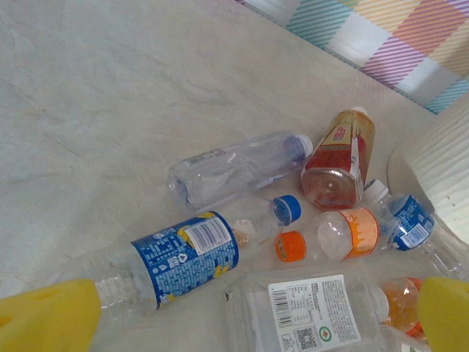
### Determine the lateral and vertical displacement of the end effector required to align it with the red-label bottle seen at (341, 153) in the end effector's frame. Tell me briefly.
The gripper should go 0.100 m right and 0.067 m down.

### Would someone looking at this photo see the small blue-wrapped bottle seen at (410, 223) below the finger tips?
No.

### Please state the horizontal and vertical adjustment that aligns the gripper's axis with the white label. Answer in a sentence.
The lateral and vertical move bringing the gripper in line with the white label is 0.050 m right and 0.161 m down.

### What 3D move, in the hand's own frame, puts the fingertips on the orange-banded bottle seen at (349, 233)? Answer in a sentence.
It's 0.099 m right, 0.130 m down and 0.206 m forward in the gripper's frame.

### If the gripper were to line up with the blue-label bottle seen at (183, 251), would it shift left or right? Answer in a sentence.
Relative to the end effector, the blue-label bottle seen at (183, 251) falls on the left.

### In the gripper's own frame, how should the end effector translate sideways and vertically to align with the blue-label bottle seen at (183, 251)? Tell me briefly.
The gripper should go 0.056 m left and 0.090 m down.

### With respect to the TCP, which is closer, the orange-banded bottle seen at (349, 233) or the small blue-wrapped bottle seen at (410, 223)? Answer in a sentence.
Checking the orange-banded bottle seen at (349, 233) against the small blue-wrapped bottle seen at (410, 223), the one nearer my gripper is the orange-banded bottle.

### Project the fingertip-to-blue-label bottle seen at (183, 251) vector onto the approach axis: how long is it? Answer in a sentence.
The approach depth from the fingertips to the blue-label bottle seen at (183, 251) is about 0.128 m.

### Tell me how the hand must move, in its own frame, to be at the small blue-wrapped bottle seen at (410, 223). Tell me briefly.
It's 0.188 m right, 0.150 m down and 0.251 m forward.

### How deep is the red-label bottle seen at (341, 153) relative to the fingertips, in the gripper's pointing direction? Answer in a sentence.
Moving straight along its axis, the tool tip reaches the level of the red-label bottle seen at (341, 153) after 0.276 m.

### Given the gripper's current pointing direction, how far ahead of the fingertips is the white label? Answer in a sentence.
Depth-wise, along the approach, the white label lies in front of the fingers by 0.128 m.

